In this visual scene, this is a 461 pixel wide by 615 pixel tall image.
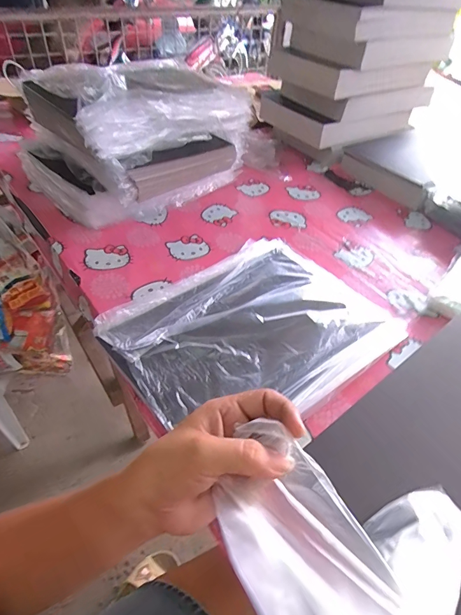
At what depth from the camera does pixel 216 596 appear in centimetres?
52.4

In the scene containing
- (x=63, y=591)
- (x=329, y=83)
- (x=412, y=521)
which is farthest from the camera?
(x=329, y=83)

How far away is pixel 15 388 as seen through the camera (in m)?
1.456

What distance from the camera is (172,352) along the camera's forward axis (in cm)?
52.8

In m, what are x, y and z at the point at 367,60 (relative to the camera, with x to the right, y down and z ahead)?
(0.323, -0.585, 0.894)

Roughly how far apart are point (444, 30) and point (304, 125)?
16.22 inches

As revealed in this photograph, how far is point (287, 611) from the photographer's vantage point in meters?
0.223

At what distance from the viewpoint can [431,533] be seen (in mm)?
336

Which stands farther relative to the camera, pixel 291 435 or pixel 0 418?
pixel 0 418

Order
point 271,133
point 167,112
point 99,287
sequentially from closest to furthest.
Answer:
point 99,287, point 167,112, point 271,133

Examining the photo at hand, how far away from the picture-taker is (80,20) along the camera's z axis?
1248 mm

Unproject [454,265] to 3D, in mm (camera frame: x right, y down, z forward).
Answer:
(430, -81, 724)

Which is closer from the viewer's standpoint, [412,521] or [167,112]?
[412,521]

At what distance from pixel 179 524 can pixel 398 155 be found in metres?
1.032

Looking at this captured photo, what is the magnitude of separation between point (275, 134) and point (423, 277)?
2.187 ft

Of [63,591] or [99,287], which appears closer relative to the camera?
[63,591]

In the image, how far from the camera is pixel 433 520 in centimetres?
34.8

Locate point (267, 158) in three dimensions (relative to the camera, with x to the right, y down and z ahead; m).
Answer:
(0.098, -0.392, 0.992)

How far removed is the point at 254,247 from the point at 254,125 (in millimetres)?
604

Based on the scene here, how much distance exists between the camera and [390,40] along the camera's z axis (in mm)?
898

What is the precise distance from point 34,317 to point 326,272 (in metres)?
0.855

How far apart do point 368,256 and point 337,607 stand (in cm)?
65.2

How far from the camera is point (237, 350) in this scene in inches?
21.56
